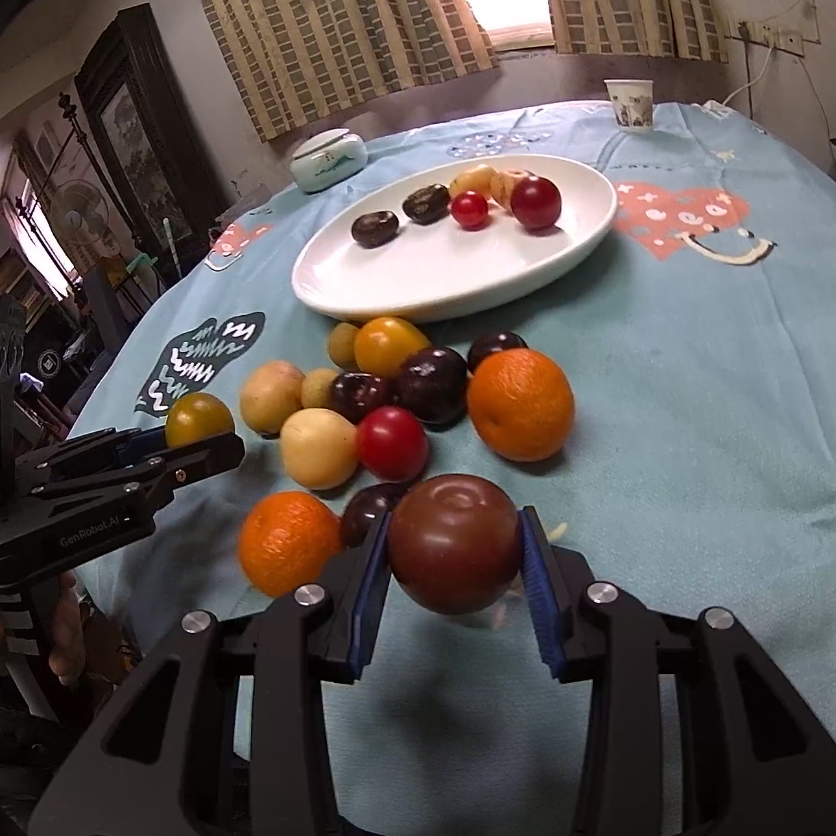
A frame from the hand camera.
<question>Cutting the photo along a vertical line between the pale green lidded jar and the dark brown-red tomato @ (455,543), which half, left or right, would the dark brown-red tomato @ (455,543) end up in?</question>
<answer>right</answer>
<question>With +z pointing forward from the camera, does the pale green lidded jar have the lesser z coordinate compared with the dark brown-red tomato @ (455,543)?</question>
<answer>no</answer>
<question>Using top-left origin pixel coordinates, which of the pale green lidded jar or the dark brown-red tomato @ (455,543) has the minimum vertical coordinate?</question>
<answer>the pale green lidded jar</answer>
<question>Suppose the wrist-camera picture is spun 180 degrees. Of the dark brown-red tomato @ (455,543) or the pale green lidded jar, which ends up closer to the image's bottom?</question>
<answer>the pale green lidded jar</answer>
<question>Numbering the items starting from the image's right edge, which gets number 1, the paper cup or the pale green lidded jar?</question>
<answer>the paper cup</answer>
